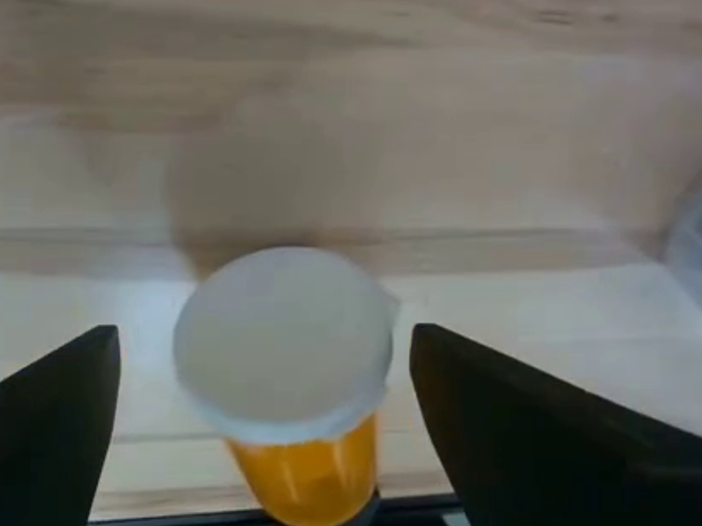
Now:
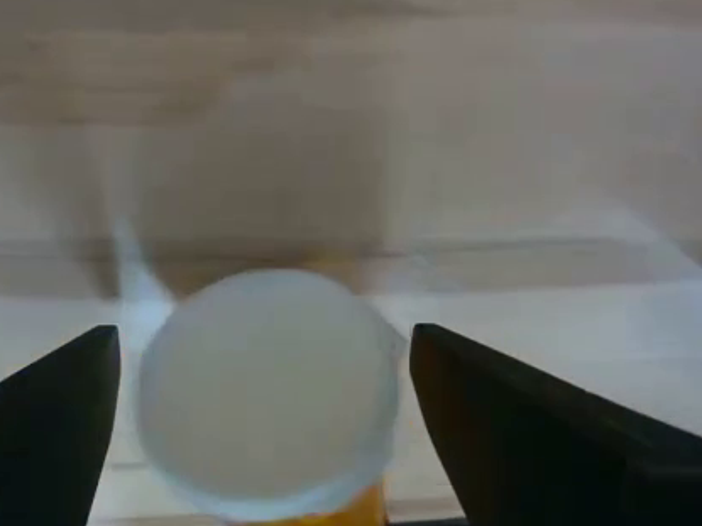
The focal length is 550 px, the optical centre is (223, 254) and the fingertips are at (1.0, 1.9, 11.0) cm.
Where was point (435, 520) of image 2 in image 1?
[423, 495]
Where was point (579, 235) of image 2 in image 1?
[537, 225]
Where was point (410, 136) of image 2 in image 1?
[394, 141]
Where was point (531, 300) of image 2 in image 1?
[501, 282]
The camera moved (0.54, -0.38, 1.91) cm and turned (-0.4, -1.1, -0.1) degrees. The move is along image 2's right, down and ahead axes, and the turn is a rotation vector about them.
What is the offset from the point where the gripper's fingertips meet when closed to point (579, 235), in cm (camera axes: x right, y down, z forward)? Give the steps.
In image 1: (537, 225)
Lens distortion: small
Corrected for the turn = (537, 225) rotated by (0.4, 1.1, 0.1) degrees = (551, 221)
Disparity in x = 551 − 579 = -28 px
Pixels from centre = 551 − 223 = 328 px
Depth = (focal length × move right − pixels from centre × move ahead) ÷ disparity = (550 × 0.54 − 328 × 1.91) ÷ (-28) = (297 − 626.48) ÷ (-28) = -329.48 ÷ (-28) = 11.8 cm
Right of the camera = (x − centre x) × depth ÷ focal length = (579 − 223) × 11.8 ÷ 550 = 7.6 cm
Down from the camera = (y − centre y) × depth ÷ focal length = (235 − 254) × 11.8 ÷ 550 = -0.4 cm
From the fingertips = (right, down, depth) − fingertips = (7.6, -0.4, 11.8) − (1.0, 1.9, 11.0) = (6.6, -2.3, 0.8) cm
If I closed now, would that point be between the fingertips? no
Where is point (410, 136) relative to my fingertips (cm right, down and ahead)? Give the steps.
In image 1: (394, 141)
Lens distortion: small
Corrected for the turn = (394, 141) rotated by (0.4, 1.1, 0.1) degrees = (406, 137)
Disparity in x = 406 − 410 = -4 px, too small to triangulate
Depth by eye ≈ 9.3 cm
Right of the camera = (x − centre x) × depth ÷ focal length = (410 − 223) × 9.3 ÷ 550 = 3.2 cm
Down from the camera = (y − centre y) × depth ÷ focal length = (136 − 254) × 9.3 ÷ 550 = -2.0 cm
From the fingertips = (right, down, depth) − fingertips = (3.2, -2.0, 9.3) − (1.0, 1.9, 11.0) = (2.2, -3.9, -1.7) cm
If I closed now, would that point be between the fingertips? no
